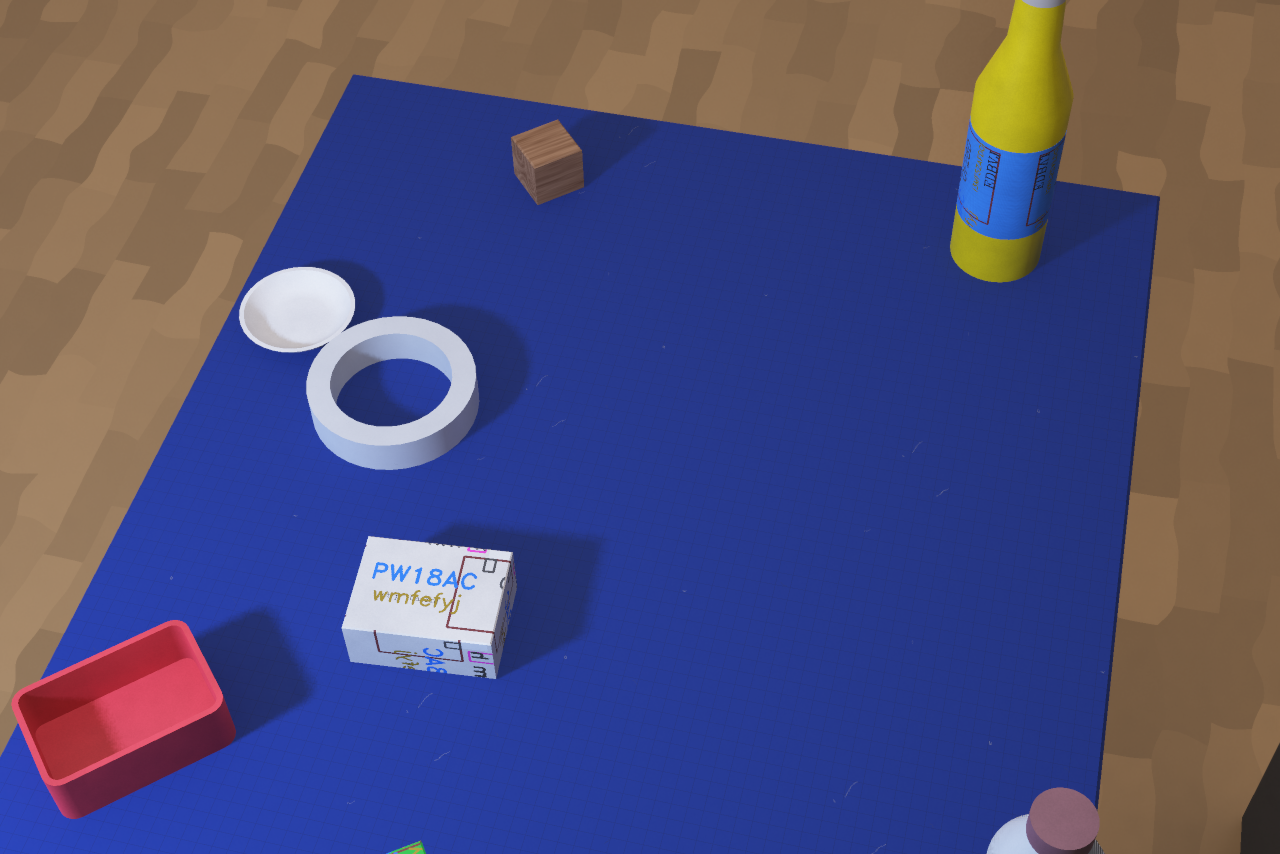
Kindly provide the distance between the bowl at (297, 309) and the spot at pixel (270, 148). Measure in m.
1.39

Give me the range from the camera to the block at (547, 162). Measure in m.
1.26

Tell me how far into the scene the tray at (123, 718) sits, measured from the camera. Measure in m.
1.03

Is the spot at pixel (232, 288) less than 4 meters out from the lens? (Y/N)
Y

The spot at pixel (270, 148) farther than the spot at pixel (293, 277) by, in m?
1.32

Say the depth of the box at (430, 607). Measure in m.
1.03

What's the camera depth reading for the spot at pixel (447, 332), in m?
1.18

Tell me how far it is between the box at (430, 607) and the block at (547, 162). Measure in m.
0.36

